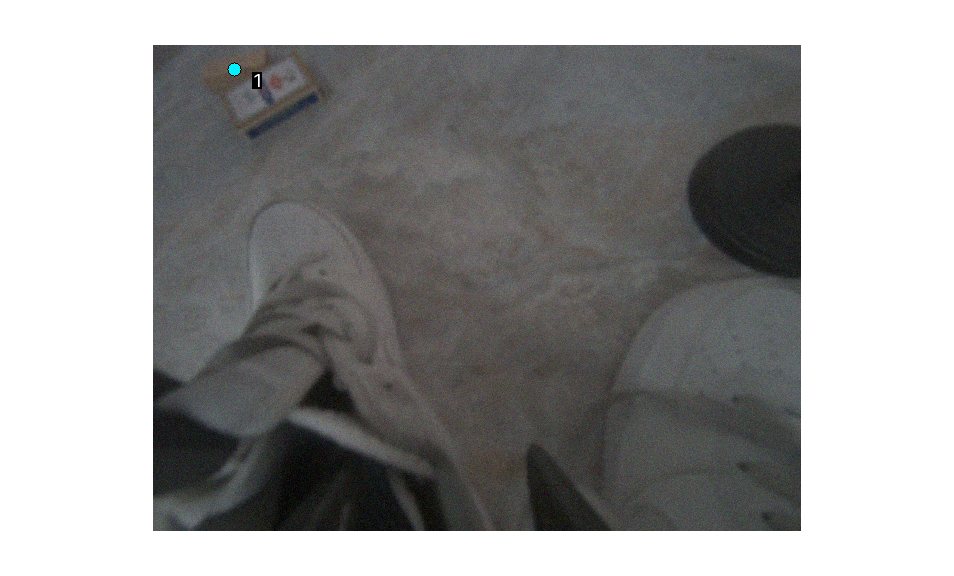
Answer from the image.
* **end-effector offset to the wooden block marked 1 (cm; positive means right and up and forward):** -25, 17, 33
